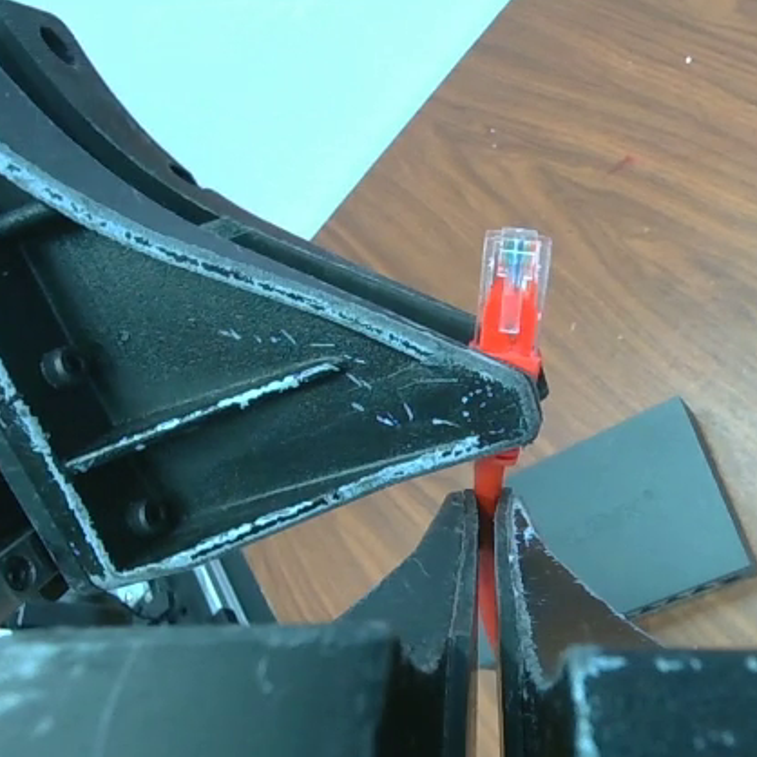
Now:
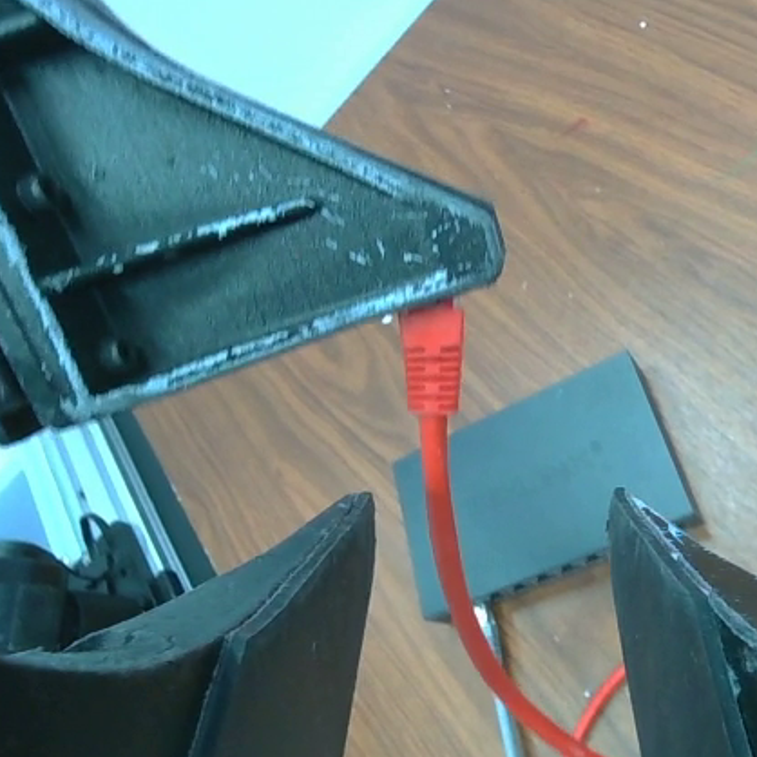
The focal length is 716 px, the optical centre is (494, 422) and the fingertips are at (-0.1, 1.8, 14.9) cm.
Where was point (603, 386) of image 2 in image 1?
[655, 433]
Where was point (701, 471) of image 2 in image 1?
out of view
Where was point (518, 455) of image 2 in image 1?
[571, 502]
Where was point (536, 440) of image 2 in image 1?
[589, 487]
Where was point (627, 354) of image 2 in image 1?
[679, 399]
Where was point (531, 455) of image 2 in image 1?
[583, 502]
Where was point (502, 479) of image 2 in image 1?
[554, 526]
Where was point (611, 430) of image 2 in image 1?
[663, 478]
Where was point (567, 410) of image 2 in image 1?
[619, 456]
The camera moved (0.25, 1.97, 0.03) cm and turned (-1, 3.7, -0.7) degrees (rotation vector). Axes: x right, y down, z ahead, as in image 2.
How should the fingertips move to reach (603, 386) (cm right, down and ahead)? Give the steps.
Match in image 1: (655, 433)
Lens distortion: small
With the camera's turn undone = (655, 433) rotated by (1, -3.7, 0.7) degrees = (607, 422)
Parallax in y = 422 − 386 = 36 px
Pixels from centre = 422 − 422 = 0 px
Depth = (focal length × move down − pixels from centre × move ahead) / parallax = (716 × 1.97 − 0 × 0.03) / 36 = (1410.52 − 0) / 36 = 1410.52 / 36 = 39.2 cm
Right of the camera = (x − centre x) × depth / focal length = (603 − 494) × 39.2 / 716 = 6.0 cm
Down from the camera = (y − centre y) × depth / focal length = (386 − 422) × 39.2 / 716 = -2.0 cm
From the fingertips = (right, down, depth) − fingertips = (6.0, -2.0, 39.2) − (-0.1, 1.8, 14.9) = (6.1, -3.8, 24.3) cm
Would the fingertips close on that exact spot? no
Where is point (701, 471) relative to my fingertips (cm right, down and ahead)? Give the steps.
Match in image 1: out of view, so can't triangulate
Depth ≈ 37.7 cm
Right of the camera = (x − centre x) × depth / focal length = (701 − 494) × 37.7 / 716 = 10.9 cm
Down from the camera = (y − centre y) × depth / focal length = (471 − 422) × 37.7 / 716 = 2.6 cm
From the fingertips = (right, down, depth) − fingertips = (10.9, 2.6, 37.7) − (-0.1, 1.8, 14.9) = (11.0, 0.8, 22.8) cm
Would the fingertips close on that exact spot? no
